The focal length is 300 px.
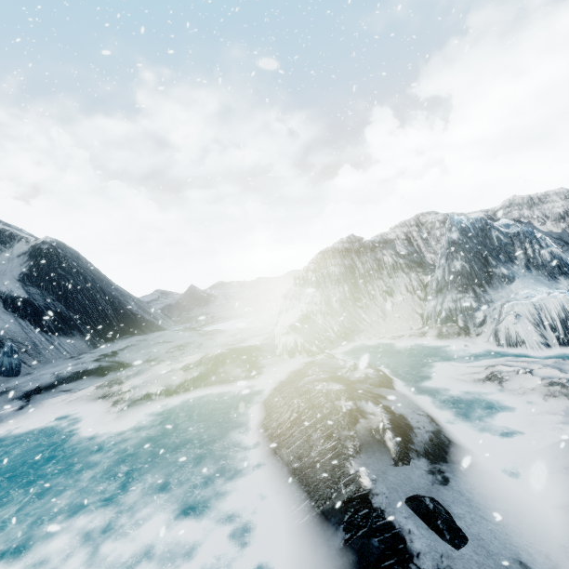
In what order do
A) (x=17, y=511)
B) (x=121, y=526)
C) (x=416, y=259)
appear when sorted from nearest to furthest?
(x=121, y=526)
(x=17, y=511)
(x=416, y=259)

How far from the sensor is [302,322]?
15049 mm

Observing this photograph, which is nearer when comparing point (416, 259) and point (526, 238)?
point (526, 238)

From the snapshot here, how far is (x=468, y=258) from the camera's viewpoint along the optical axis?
48.7ft

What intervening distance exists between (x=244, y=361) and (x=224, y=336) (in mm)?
8826

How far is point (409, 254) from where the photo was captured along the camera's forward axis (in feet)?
60.1

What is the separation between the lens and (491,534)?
3851mm

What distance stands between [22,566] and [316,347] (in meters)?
10.2

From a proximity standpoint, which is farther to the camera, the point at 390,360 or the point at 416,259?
the point at 416,259

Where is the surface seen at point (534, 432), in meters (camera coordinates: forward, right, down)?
(5.80, 4.84, 2.89)

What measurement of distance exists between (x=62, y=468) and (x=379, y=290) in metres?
15.0

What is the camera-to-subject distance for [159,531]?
17.1 feet

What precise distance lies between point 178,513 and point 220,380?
236 inches

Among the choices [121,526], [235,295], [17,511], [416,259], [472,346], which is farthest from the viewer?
[235,295]

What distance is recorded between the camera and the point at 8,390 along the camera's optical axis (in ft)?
46.9

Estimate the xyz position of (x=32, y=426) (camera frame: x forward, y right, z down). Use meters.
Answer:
(10.74, -9.28, 5.24)

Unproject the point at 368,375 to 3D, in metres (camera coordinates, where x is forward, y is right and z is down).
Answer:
(8.74, 2.47, 2.69)

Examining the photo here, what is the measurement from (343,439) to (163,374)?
971 cm

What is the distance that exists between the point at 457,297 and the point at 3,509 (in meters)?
16.5

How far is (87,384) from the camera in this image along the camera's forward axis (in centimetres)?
1408

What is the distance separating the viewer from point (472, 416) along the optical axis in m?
6.95

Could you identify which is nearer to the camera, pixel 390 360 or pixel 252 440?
pixel 252 440

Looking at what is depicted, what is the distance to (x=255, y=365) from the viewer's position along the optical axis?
40.6 ft
